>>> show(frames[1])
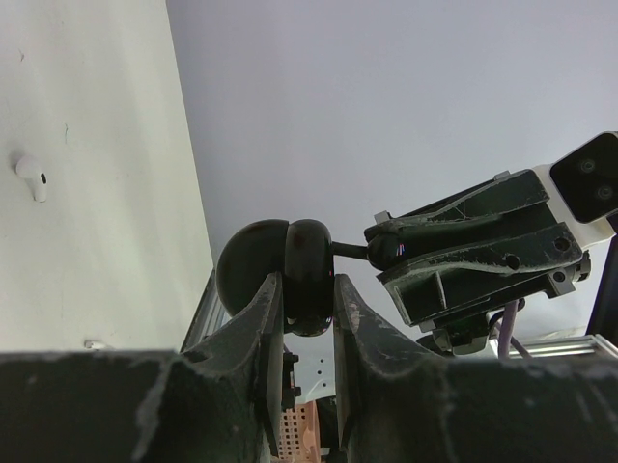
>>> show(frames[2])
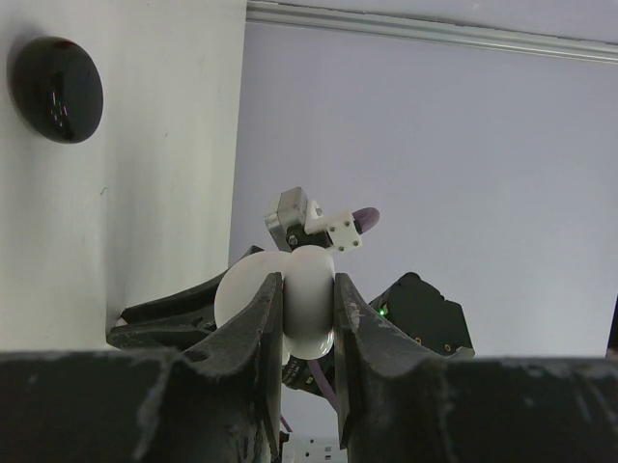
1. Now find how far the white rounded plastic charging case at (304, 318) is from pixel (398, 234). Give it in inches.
28.5 inches
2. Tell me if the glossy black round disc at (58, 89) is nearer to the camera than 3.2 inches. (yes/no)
no
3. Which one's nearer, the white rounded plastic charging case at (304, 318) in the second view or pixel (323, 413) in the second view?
the white rounded plastic charging case at (304, 318) in the second view
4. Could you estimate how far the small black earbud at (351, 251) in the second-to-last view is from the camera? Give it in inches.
6.5 inches
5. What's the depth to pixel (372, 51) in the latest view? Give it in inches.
31.1 inches
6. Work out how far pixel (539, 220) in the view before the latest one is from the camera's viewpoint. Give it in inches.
8.3 inches
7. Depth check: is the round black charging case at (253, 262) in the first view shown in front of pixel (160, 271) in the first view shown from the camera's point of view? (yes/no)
yes
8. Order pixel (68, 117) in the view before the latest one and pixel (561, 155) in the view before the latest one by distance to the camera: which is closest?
pixel (68, 117) in the view before the latest one
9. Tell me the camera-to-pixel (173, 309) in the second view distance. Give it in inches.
11.0 inches
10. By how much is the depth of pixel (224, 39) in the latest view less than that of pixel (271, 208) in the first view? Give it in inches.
8.9 inches
